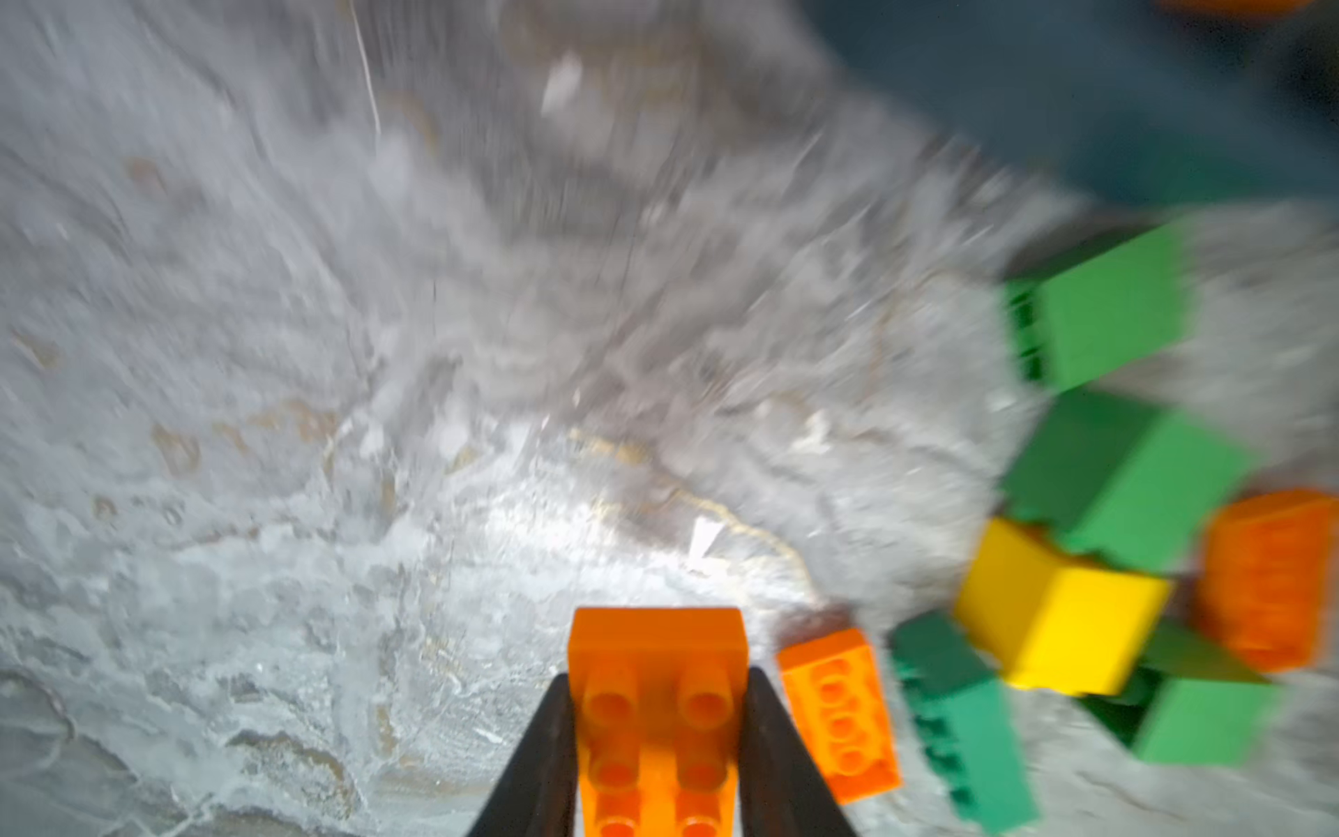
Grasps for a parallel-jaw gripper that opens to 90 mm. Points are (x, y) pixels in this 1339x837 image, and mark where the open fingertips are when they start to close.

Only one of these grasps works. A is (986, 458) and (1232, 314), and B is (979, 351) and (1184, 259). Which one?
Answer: B

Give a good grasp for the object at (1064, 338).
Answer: [[954, 382], [1211, 223]]

